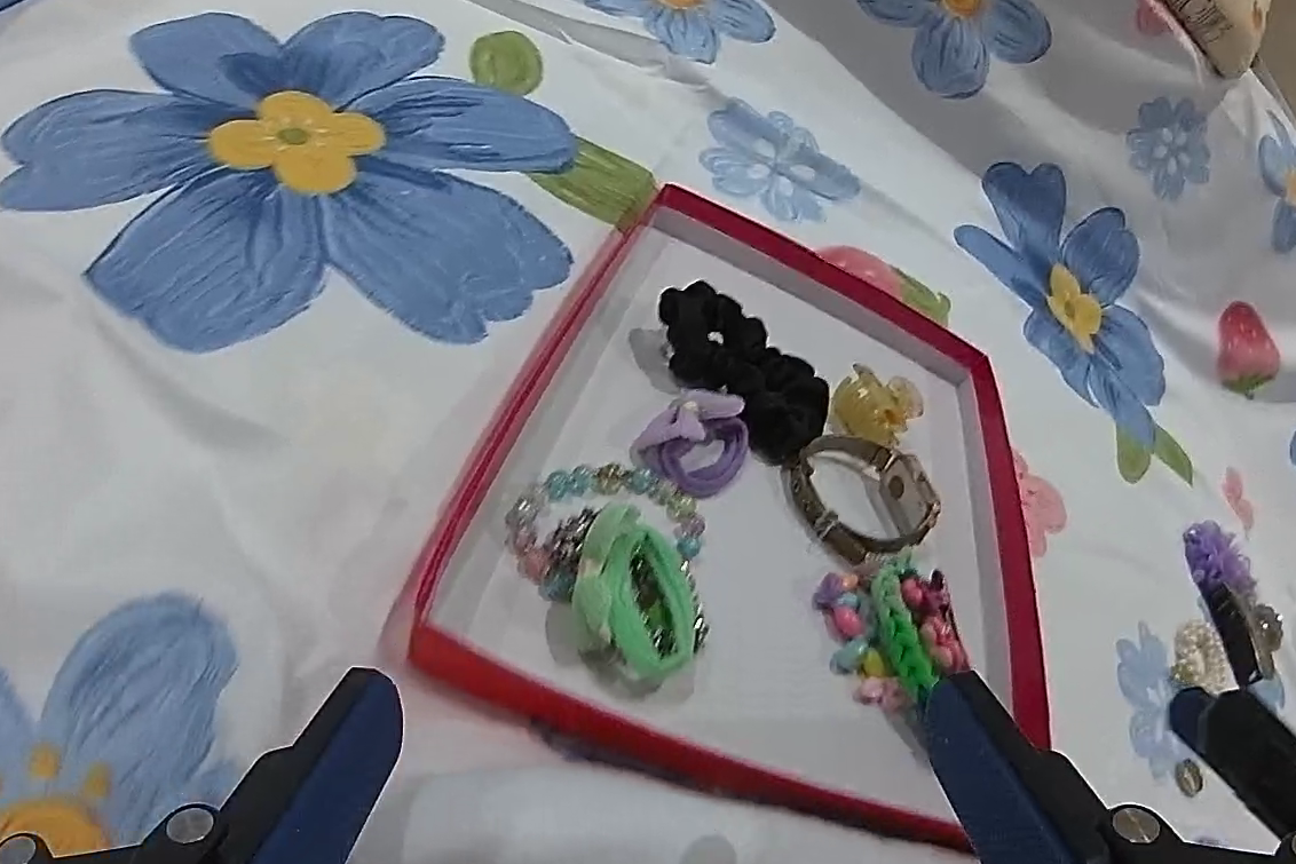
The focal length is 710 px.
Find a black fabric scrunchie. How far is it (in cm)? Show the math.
Location: (718, 343)
Opposite edges: (661, 297), (815, 437)
Size in the image = √((815 - 661)² + (437 - 297)²) = 208 px
True size ≈ 8.7 cm
Distance from the camera = focal length · true size / size in the image = 710 · 8.7 / 208 = 29.7 cm
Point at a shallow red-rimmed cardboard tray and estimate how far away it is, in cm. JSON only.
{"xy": [756, 721], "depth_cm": 21.1}
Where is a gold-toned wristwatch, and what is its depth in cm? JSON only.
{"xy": [915, 504], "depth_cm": 28.4}
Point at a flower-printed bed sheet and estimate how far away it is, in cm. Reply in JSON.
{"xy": [171, 282], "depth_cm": 19.7}
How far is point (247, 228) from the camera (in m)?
0.23
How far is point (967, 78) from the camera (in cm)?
46.8
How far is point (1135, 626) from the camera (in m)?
0.34
